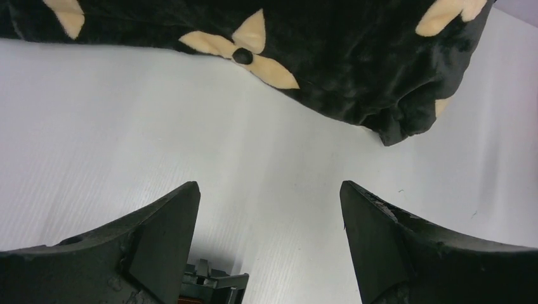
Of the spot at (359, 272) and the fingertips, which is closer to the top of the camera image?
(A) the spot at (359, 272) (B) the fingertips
(B) the fingertips

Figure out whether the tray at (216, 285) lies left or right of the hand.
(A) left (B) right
(A) left

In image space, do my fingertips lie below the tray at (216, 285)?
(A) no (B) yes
(A) no

